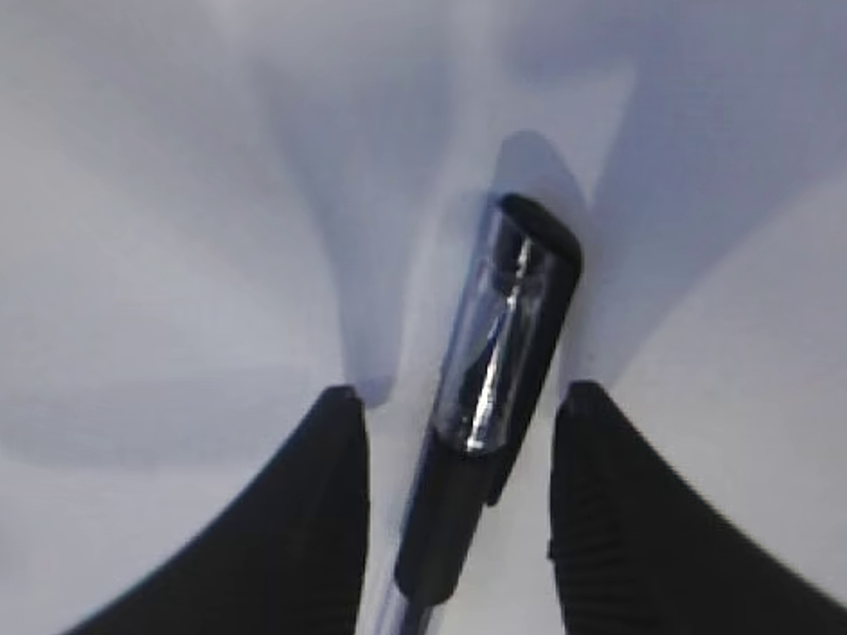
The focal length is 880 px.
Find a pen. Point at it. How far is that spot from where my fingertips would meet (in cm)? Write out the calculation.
Where the fingertips would meet: pixel (452, 410), depth ≈ 12.1 cm
Pen: pixel (527, 258), depth ≈ 10.8 cm
Forward = object depth − fingertip depth = 10.8 − 12.1 = -1.3 cm
Right of the fingertips ≈ 0.9 cm
Down from the fingertips ≈ -2.1 cm
Straight-line distance = √(forward² + right² + down²) = √((-1.3)² + 0.9² + (-2.1)²) = 2.6 cm
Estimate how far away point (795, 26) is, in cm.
10.0
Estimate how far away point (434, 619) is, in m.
0.151
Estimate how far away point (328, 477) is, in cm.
9.1
